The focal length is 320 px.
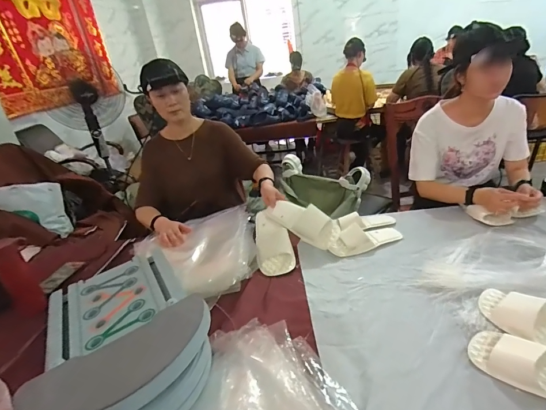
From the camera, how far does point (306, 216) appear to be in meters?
0.974

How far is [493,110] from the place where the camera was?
1038mm

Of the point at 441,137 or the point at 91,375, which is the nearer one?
the point at 91,375

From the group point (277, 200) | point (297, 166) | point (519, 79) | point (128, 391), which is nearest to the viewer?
point (128, 391)

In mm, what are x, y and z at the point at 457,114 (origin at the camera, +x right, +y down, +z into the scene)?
(634, -311, 1053)

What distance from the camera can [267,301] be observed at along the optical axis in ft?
2.675

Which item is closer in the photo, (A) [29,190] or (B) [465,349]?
(B) [465,349]

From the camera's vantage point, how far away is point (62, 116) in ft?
7.980

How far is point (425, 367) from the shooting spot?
586mm

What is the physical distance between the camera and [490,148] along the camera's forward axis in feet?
3.492

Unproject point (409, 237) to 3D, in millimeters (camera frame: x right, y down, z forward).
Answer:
(413, 97, 931)

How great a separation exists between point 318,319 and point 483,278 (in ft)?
1.311

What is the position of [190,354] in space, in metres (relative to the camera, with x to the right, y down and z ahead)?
(-0.147, 0.271, 0.594)

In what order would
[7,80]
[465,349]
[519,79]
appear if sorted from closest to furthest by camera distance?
1. [465,349]
2. [519,79]
3. [7,80]

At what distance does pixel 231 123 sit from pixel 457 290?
7.716 feet

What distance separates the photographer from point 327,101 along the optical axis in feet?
8.757

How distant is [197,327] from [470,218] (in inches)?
34.23

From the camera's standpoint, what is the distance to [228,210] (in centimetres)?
113.2

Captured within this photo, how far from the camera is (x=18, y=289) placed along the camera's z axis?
987 millimetres

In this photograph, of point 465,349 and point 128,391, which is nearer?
point 128,391

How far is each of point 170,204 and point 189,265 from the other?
1.476ft

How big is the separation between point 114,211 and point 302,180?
1180 mm

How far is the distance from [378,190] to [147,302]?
2.297m
